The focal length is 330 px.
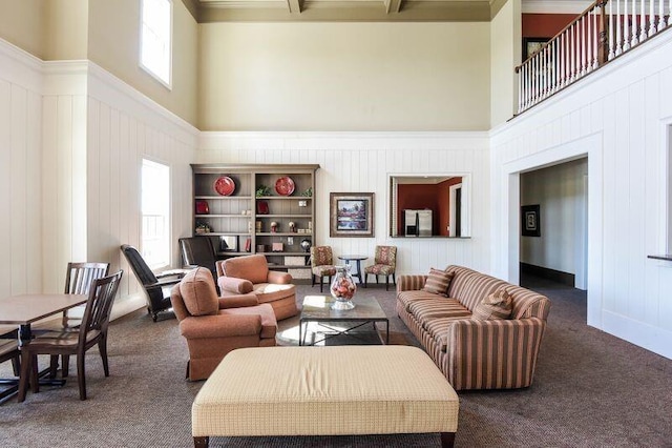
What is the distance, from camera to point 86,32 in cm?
411

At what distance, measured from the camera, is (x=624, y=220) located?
390 centimetres

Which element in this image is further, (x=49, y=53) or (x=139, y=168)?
(x=139, y=168)

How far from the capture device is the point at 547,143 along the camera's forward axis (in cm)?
511

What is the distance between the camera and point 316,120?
7094 millimetres

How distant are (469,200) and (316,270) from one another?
11.7 feet

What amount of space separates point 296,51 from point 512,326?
669 centimetres

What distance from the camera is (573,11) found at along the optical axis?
6551mm

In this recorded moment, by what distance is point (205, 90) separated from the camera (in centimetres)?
707

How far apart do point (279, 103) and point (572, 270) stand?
7034mm

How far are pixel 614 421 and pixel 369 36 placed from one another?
23.9 feet

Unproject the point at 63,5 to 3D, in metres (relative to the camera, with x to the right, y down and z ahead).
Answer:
(-3.35, -2.68, 4.09)

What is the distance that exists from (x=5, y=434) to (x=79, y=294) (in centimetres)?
120

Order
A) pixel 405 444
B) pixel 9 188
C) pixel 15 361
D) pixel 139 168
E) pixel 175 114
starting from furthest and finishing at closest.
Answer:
pixel 175 114
pixel 139 168
pixel 9 188
pixel 15 361
pixel 405 444

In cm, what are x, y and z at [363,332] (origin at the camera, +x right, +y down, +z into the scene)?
(33, 127, 391)

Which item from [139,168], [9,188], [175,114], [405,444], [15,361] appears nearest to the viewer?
[405,444]

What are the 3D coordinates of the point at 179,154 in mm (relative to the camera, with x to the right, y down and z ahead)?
(-2960, -1317, 6281)

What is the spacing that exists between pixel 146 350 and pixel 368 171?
5039 millimetres

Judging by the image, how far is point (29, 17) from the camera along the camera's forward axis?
390 cm

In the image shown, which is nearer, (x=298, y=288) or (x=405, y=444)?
(x=405, y=444)

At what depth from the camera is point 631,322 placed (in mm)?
3771

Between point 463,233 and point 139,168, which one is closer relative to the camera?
point 139,168

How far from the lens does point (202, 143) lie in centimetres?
706
